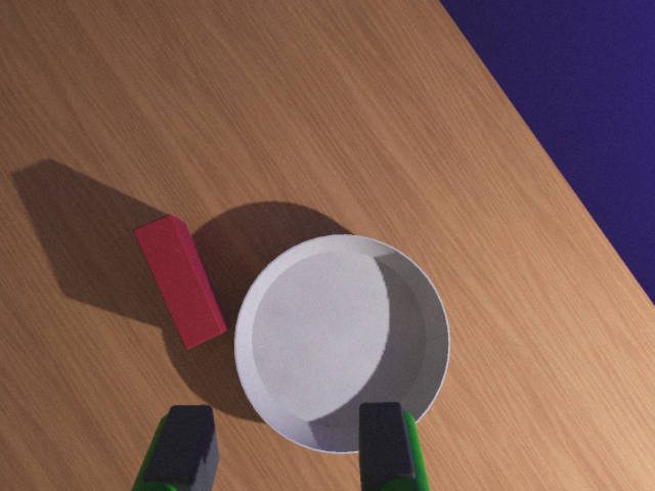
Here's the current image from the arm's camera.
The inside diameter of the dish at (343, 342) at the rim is 13.9cm.
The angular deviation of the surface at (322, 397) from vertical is 90 deg.
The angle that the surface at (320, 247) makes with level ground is 69 deg.
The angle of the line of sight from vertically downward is 6 deg.
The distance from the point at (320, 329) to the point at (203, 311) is 8.7cm.
